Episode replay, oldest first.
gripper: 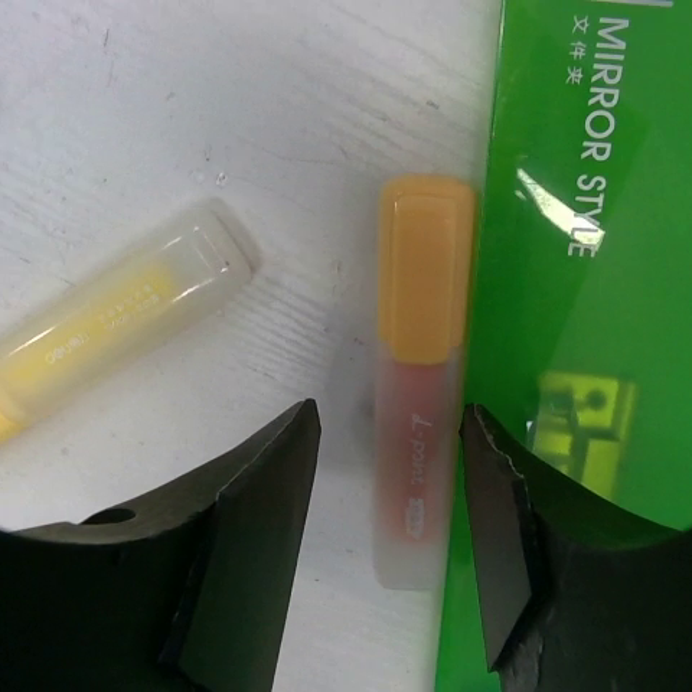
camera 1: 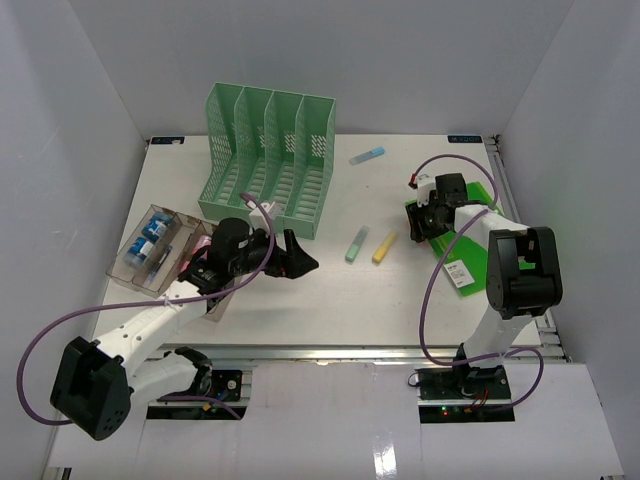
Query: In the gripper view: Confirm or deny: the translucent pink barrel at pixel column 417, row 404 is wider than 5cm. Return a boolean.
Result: False
